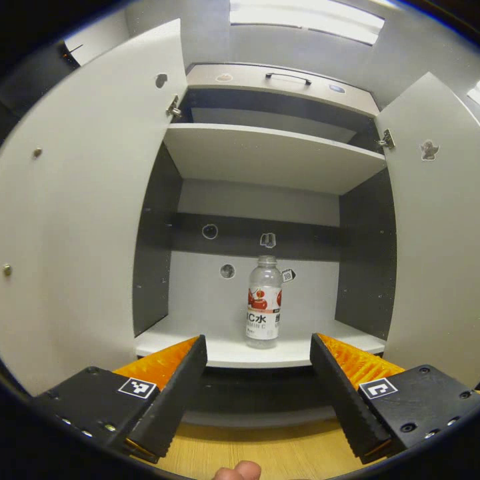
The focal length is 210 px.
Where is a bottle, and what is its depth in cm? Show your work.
Location: (265, 277)
Edge pixels: (248, 300), (280, 302)
Apparent size = √((280 - 248)² + (302 - 300)²) = 32 px
Actual size ≈ 5.6 cm
Distance = focal length · actual size / apparent size = 210 · 5.6 / 32 = 36.8 cm
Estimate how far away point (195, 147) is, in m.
0.38
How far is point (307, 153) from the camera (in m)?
0.38
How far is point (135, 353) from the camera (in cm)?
23.2
